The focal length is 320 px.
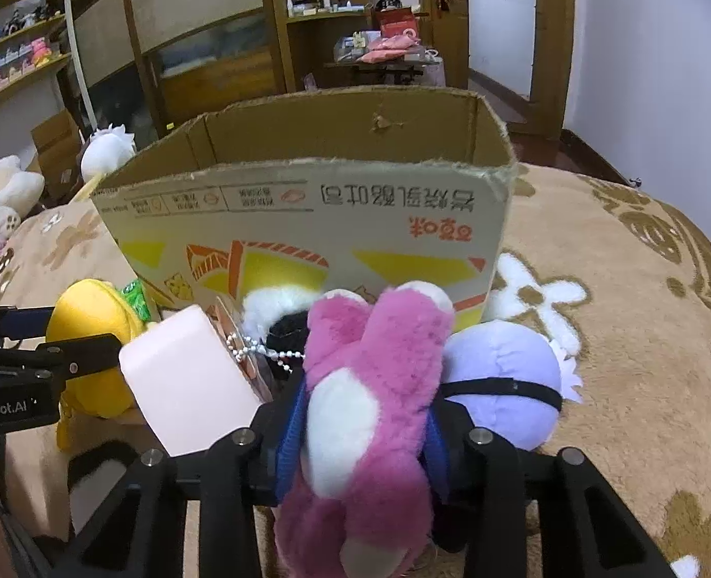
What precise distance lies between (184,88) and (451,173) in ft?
5.24

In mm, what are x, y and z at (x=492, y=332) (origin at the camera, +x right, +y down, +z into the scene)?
(58, 18, 125)

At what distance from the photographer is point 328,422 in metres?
0.10

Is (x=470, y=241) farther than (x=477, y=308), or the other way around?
(x=477, y=308)

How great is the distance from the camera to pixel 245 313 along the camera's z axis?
0.15 metres

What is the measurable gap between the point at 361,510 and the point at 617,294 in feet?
0.73

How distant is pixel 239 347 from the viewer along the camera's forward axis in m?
0.13

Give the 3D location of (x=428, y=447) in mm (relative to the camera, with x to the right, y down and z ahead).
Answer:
(21, 47, 83)

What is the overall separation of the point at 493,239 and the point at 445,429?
7.1 centimetres

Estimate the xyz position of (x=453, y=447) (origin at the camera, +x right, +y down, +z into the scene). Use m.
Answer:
(0.025, 0.041, 0.072)

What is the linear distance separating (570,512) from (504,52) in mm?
2012

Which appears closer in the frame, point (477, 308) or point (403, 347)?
point (403, 347)

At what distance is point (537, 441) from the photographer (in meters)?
0.10

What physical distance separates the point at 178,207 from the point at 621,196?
43.4 centimetres

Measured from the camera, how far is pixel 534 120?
1.51 metres

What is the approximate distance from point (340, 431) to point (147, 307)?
0.18 metres

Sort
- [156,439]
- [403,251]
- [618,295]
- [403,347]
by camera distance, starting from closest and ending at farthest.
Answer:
1. [403,347]
2. [403,251]
3. [156,439]
4. [618,295]

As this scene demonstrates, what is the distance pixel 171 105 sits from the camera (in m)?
1.15

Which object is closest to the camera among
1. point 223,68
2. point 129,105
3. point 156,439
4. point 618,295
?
point 156,439

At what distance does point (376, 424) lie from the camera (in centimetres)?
8.8

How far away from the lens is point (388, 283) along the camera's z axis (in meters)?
0.14

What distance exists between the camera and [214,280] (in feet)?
0.57

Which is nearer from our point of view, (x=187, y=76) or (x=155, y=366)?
(x=155, y=366)
